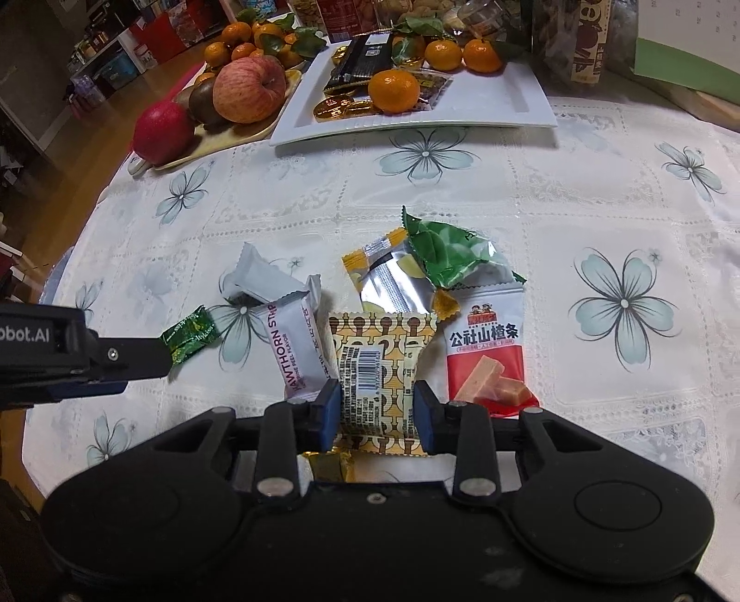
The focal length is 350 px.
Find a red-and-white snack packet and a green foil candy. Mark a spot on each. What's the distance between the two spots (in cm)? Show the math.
Red-and-white snack packet: at (484, 339), depth ≈ 17.2 cm
Green foil candy: at (196, 331), depth ≈ 21.7 cm
Difference in the image plane ≈ 18.1 cm
Depth difference = 21.7 - 17.2 = 4.5 cm
Total distance = √(difference in the image plane² + depth difference²) = √(18.1² + 4.5²) = 18.7 cm
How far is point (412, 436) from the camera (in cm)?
13.5
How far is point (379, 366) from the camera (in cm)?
14.3
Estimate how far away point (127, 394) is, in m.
0.22
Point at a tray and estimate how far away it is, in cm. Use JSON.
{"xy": [509, 97], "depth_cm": 26.1}
